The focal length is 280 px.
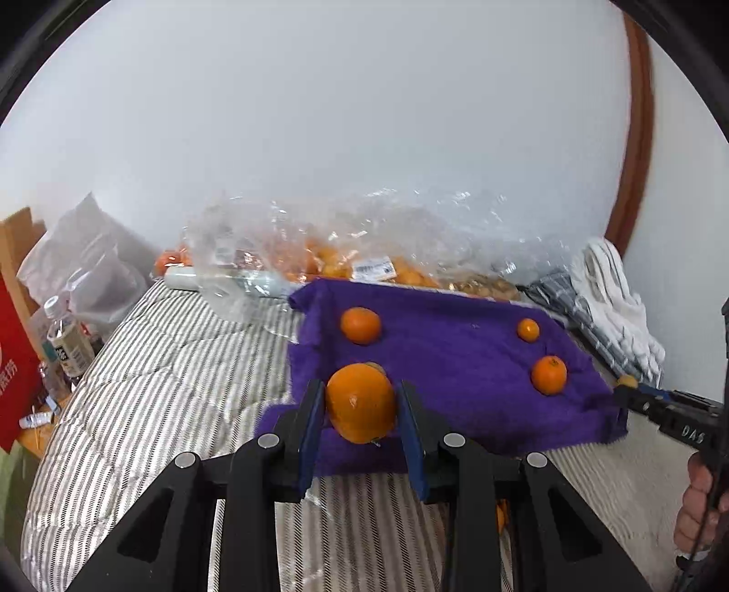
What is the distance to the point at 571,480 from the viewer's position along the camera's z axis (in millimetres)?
163

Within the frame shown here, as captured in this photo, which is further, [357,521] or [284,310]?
[284,310]

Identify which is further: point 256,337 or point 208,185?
point 208,185

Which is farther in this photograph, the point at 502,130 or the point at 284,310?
the point at 502,130

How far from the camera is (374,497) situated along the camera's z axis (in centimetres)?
15.5

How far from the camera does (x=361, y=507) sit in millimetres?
148

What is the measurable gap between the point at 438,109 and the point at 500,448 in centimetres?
45.6

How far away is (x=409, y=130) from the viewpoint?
361 mm

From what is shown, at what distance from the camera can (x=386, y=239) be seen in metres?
0.402

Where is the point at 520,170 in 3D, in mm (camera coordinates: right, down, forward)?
(295, -267, 408)

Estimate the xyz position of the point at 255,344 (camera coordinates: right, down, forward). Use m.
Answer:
(-0.104, 0.029, 0.263)

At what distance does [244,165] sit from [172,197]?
144 mm

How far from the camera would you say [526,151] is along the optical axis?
15.15 inches

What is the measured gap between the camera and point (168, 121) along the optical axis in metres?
0.289

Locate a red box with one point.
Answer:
[14,369]

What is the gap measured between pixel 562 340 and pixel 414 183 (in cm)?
32.6

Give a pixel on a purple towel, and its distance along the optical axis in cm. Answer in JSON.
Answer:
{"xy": [446, 364], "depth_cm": 27.5}

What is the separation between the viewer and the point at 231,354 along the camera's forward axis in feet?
0.804

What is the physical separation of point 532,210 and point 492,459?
1.807 ft
